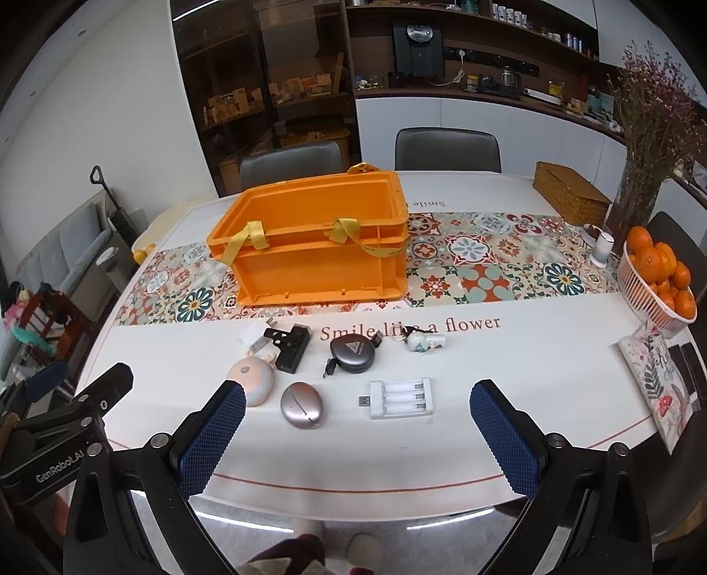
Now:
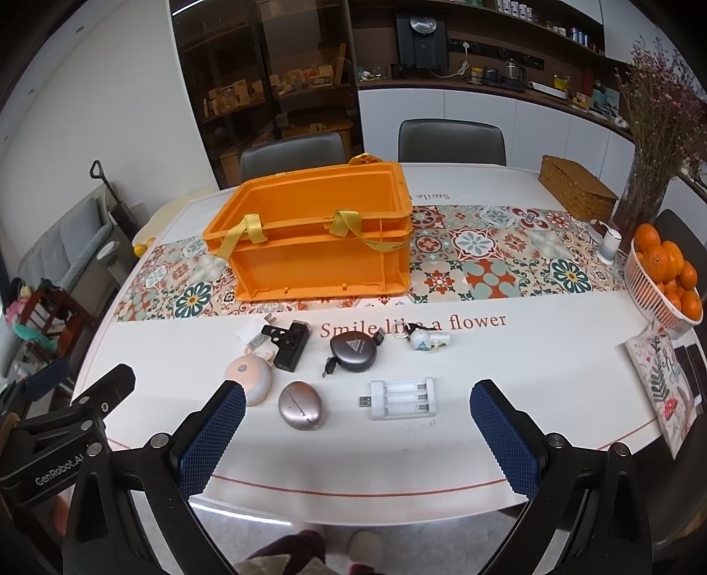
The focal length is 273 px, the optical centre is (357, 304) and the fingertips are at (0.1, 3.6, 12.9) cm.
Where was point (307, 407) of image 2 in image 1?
[309, 406]
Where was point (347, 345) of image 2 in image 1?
[347, 347]
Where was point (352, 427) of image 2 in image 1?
[352, 426]
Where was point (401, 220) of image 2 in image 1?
[398, 227]
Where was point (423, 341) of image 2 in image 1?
[419, 343]
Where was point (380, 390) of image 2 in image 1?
[379, 390]
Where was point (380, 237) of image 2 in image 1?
[378, 243]
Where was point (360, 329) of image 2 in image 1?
[359, 332]
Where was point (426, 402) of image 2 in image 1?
[423, 401]
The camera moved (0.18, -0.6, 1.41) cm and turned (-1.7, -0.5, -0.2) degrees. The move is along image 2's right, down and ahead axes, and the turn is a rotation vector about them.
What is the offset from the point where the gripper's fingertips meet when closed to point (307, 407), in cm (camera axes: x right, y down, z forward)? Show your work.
Match in image 1: (309, 406)
Lens distortion: small
Without the rotation = (309, 406) rotated by (1.7, 0.5, 0.2) degrees = (312, 397)
Disparity in y = 397 − 407 = -10 px
Pixels from centre = 397 − 304 = 93 px
Depth = (focal length × move down − pixels from centre × move ahead) / disparity = (273 × (-0.6) − 93 × 1.41) / (-10) = (-163.8 − 131.13) / (-10) = -294.93 / (-10) = 29.5 cm
Right of the camera ≈ -5.8 cm
Down from the camera ≈ 11.8 cm
From the fingertips = (right, down, depth) − fingertips = (-5.8, 11.8, 29.5) − (0.1, 3.6, 12.9) = (-5.9, 8.2, 16.6) cm
Would closing now pinch that exact spot? no
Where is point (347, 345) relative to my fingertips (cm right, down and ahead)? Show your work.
Match in image 1: (347, 347)
Lens distortion: small
Without the rotation = (347, 347) rotated by (1.7, 0.5, 0.2) degrees = (349, 339)
Disparity in y = 339 − 345 = -6 px, too small to triangulate
Estimated depth ≈ 33.7 cm
Right of the camera = (x − centre x) × depth / focal length = (347 − 357) × 33.7 / 273 = -1.2 cm
Down from the camera = (y − centre y) × depth / focal length = (345 − 304) × 33.7 / 273 = 5.1 cm
From the fingertips = (right, down, depth) − fingertips = (-1.2, 5.1, 33.7) − (0.1, 3.6, 12.9) = (-1.3, 1.5, 20.8) cm
Would closing now pinch that exact spot? no
